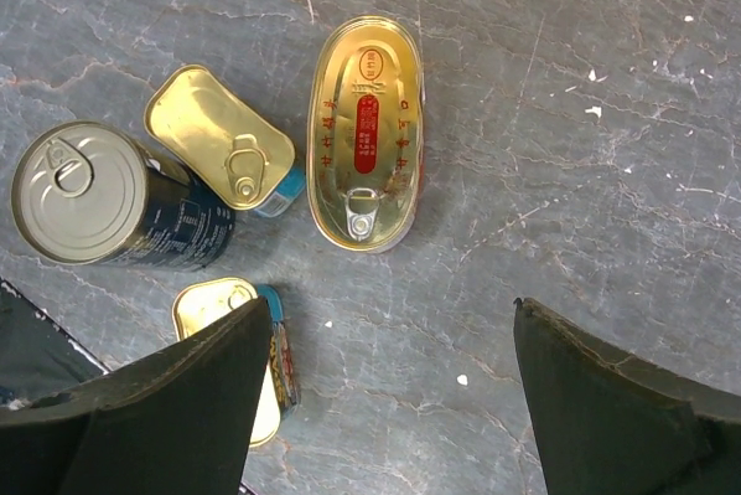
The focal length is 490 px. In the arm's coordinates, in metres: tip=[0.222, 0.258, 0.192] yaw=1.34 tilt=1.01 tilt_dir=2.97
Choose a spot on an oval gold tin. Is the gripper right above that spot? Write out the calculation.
Oval gold tin: at (364, 168)
Going straight down, the gripper lands at: (417, 315)
Offset right in the image ≈ -0.030 m
Offset up in the image ≈ 0.091 m
Image right, in the arm's axes = (cos(yaw), sin(yaw)) = (cos(1.34), sin(1.34)) = (0.229, 0.973)
Image up, in the arm's axes = (-sin(yaw), cos(yaw)) = (-0.973, 0.229)
Move = offset right × image right + offset up × image up = -0.030 × (0.229, 0.973) + 0.091 × (-0.973, 0.229) = (-0.095, -0.008) m
New position = tip + move = (0.222, 0.258) + (-0.095, -0.008) = (0.127, 0.250) m
Distance to move = √((-0.095)² + (-0.008)²) = 0.095 m
Lined up (within 0.02 m)? 0.095 ≥ 0.02, so no
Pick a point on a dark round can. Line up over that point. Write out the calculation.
Dark round can: at (94, 199)
Going straight down, the gripper lands at: (417, 315)
Offset right in the image ≈ -0.160 m
Offset up in the image ≈ 0.058 m
Image right, in the arm's axes = (cos(yaw), sin(yaw)) = (cos(1.34), sin(1.34)) = (0.229, 0.973)
Image up, in the arm's axes = (-sin(yaw), cos(yaw)) = (-0.973, 0.229)
Move = offset right × image right + offset up × image up = -0.160 × (0.229, 0.973) + 0.058 × (-0.973, 0.229) = (-0.093, -0.142) m
New position = tip + move = (0.222, 0.258) + (-0.093, -0.142) = (0.129, 0.116) m
Distance to move = √((-0.093)² + (-0.142)²) = 0.170 m
Lined up already (within 0.02 m)? 0.170 ≥ 0.02, so no
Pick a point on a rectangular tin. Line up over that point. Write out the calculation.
Rectangular tin: at (202, 304)
Going straight down, the gripper lands at: (417, 315)
Offset right in the image ≈ -0.128 m
Offset up in the image ≈ 0.006 m
Image right, in the arm's axes = (cos(yaw), sin(yaw)) = (cos(1.34), sin(1.34)) = (0.229, 0.973)
Image up, in the arm's axes = (-sin(yaw), cos(yaw)) = (-0.973, 0.229)
Move = offset right × image right + offset up × image up = -0.128 × (0.229, 0.973) + 0.006 × (-0.973, 0.229) = (-0.035, -0.123) m
New position = tip + move = (0.222, 0.258) + (-0.035, -0.123) = (0.187, 0.135) m
Distance to move = √((-0.035)² + (-0.123)²) = 0.128 m
Lined up already (within 0.02 m)? 0.128 ≥ 0.02, so no
